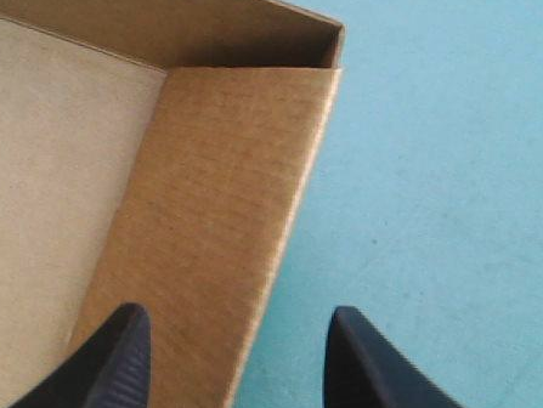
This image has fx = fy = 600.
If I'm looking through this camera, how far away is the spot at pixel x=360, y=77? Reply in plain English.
The distance from the camera to the spot at pixel x=360, y=77 is 26.1 centimeters.
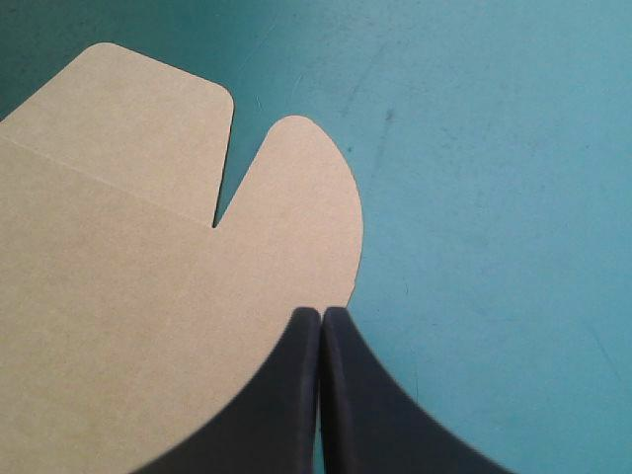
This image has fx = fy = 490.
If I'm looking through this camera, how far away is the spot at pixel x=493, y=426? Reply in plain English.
The distance from the camera to the spot at pixel x=493, y=426 is 28.1 centimeters.
